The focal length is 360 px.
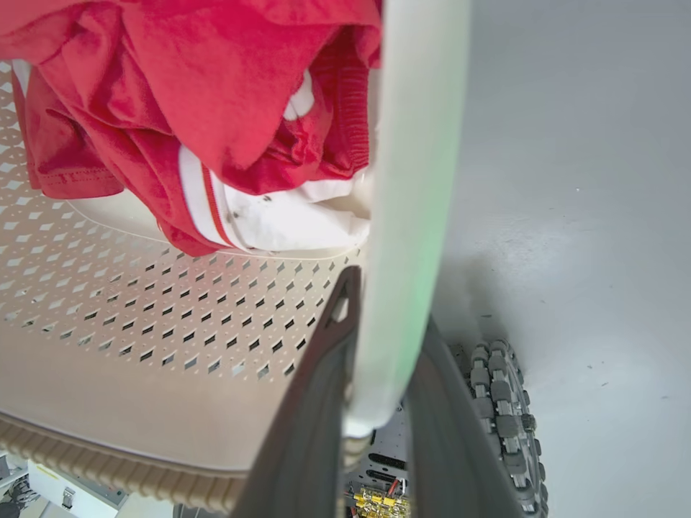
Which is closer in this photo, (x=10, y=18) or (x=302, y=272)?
(x=10, y=18)

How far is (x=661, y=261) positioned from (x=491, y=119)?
0.24m

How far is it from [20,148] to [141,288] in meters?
0.14

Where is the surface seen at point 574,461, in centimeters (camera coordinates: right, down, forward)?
(35.6, 31.7, 52.3)

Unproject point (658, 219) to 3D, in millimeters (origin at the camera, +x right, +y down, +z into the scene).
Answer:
(317, -40, 333)

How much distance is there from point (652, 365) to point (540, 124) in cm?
33.7

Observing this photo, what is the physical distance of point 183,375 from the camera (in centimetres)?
17.9

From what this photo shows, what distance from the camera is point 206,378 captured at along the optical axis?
17.8cm

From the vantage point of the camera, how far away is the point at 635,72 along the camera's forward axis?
0.28 metres

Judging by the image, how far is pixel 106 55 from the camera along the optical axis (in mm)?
150

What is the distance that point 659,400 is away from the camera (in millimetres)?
429

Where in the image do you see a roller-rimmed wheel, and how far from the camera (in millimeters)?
(502, 417), 333 millimeters

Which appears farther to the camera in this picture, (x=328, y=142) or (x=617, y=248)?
(x=617, y=248)

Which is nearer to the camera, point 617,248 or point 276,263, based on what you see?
point 276,263

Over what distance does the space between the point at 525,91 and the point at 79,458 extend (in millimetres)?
399

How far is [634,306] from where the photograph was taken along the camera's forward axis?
0.38 meters

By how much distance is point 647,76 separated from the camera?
28.3 centimetres

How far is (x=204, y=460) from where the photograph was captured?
13.6cm
